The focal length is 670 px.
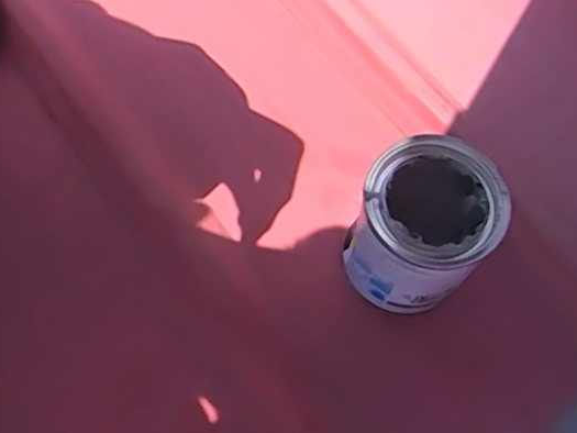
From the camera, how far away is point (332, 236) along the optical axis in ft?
1.590

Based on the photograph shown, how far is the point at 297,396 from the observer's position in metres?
0.436

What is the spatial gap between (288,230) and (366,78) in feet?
0.454

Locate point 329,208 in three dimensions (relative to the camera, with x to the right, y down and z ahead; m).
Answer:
(0.030, -0.006, 0.497)

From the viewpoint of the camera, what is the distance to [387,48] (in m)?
0.526

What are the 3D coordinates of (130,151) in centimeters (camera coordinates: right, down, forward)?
(-11.6, -4.8, 49.1)

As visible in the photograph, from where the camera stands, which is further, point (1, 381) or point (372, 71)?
point (372, 71)

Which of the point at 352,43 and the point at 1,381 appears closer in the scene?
the point at 1,381

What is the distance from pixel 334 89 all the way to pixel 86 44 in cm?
20.0

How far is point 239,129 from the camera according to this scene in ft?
1.701

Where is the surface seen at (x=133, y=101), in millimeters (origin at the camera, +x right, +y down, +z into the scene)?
(-119, -88, 514)

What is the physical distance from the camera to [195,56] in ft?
1.768

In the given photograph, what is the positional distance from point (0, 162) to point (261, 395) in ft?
0.843

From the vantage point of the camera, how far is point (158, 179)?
483 millimetres

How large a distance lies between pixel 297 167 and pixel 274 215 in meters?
0.044

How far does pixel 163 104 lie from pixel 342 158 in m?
0.144

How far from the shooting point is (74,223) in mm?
476

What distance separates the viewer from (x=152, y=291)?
461 millimetres

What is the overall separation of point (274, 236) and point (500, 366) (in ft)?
0.586

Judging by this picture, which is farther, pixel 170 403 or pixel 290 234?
pixel 290 234

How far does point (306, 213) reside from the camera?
0.494 meters
